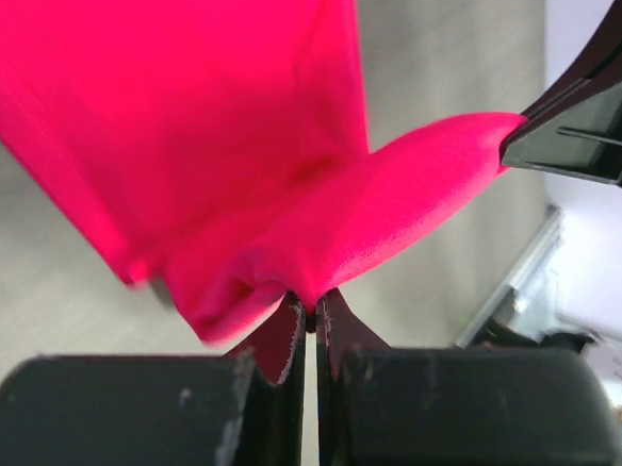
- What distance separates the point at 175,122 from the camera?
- approx. 238 millimeters
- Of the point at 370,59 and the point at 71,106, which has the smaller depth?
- the point at 71,106
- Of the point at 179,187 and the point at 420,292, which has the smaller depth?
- the point at 179,187
